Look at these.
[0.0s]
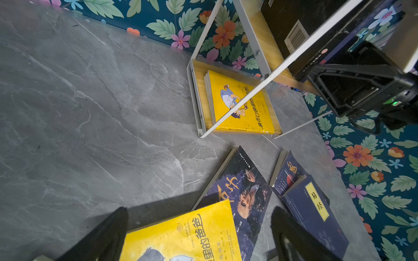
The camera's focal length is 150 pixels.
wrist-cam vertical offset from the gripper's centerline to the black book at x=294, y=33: Up 11.1 cm
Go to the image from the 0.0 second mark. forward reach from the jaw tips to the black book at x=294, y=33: 17.3 cm
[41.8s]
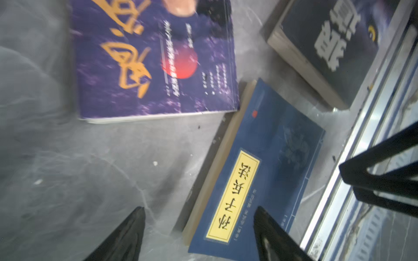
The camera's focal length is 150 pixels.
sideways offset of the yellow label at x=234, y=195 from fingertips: Right 3.8 cm
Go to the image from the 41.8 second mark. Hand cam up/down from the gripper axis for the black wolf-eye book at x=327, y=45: Up
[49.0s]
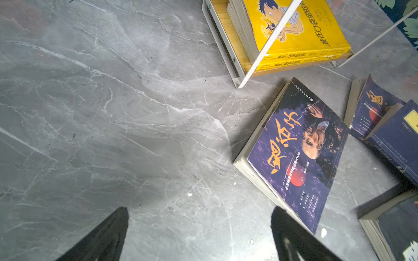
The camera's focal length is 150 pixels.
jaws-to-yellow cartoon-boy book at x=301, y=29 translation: Right 18.9 cm, up 12.6 cm, forward 25.7 cm
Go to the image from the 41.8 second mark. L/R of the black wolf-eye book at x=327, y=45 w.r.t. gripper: Right
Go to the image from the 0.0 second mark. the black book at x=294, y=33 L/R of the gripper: Right
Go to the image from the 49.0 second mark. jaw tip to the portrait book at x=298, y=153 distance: 21.4 cm
